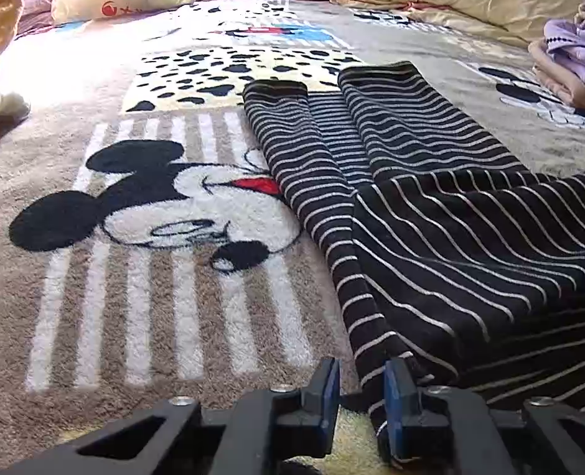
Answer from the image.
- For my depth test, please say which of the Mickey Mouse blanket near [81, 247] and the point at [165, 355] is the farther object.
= Mickey Mouse blanket near [81, 247]
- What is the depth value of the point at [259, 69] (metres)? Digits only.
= 0.52
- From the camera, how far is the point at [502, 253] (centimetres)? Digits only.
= 22
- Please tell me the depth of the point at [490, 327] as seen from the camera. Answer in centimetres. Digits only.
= 17
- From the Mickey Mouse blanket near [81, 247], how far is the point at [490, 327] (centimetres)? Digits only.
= 21
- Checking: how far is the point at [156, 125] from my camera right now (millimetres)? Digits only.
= 389
